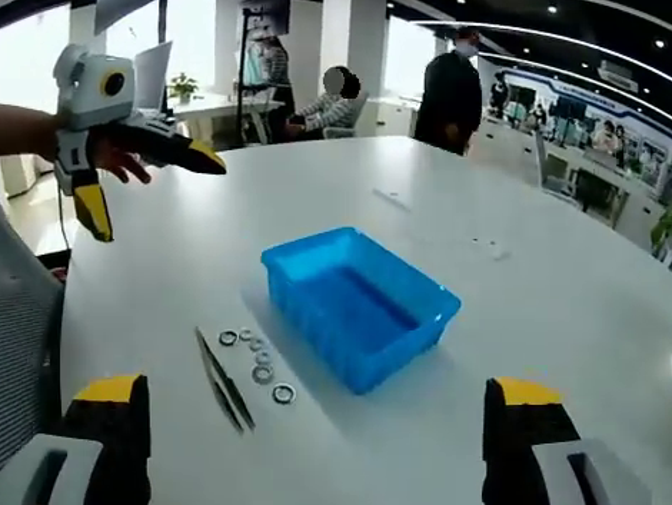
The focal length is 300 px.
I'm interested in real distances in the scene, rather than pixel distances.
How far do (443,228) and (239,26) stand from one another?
6.644 ft

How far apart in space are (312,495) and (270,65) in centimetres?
241.2

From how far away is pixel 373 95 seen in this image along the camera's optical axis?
13.678 feet

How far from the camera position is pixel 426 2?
351.9 cm

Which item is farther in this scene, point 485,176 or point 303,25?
point 303,25

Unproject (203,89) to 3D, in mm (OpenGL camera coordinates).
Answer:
(-1689, 2107, -3224)

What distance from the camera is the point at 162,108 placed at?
77.2 centimetres

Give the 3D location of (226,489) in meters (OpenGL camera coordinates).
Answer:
(-0.070, -0.160, -0.146)

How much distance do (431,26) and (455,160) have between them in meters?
5.103

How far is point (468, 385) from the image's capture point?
0.238 metres

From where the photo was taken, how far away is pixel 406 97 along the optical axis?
440.8 centimetres

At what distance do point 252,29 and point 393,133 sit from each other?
2.156 m

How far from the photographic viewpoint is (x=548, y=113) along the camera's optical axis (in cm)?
372.7

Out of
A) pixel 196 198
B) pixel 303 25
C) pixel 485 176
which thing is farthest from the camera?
pixel 303 25

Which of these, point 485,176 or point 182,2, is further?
point 182,2

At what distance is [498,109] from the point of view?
4151 millimetres

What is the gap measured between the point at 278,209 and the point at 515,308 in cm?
39.7

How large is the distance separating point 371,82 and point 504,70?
120.82 inches

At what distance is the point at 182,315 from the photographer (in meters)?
0.279

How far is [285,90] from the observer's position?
2.309 meters

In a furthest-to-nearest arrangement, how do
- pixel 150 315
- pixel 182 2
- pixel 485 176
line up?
pixel 182 2
pixel 485 176
pixel 150 315

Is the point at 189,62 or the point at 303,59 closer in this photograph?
the point at 189,62

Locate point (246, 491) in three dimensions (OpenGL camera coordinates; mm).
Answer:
(-57, -161, -149)
